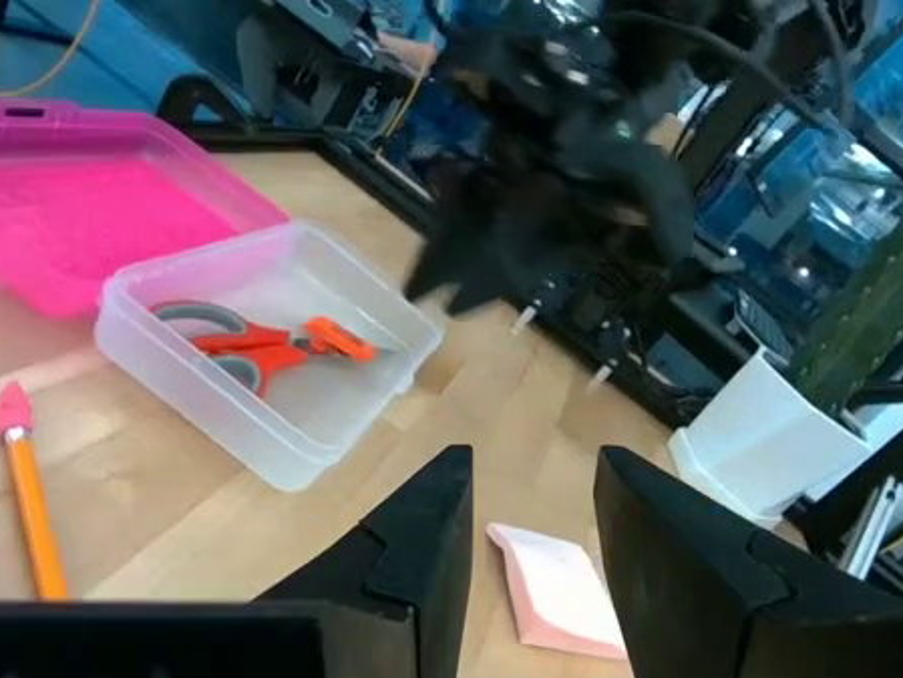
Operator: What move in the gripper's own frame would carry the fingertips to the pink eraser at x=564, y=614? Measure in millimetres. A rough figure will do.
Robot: right by 38, down by 190 and forward by 189
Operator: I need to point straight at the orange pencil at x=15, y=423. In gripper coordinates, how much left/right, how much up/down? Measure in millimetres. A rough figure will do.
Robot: left by 193 and down by 53
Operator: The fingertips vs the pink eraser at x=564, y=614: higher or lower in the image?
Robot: higher
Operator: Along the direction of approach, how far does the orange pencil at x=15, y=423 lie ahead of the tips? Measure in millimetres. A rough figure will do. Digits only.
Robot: 136
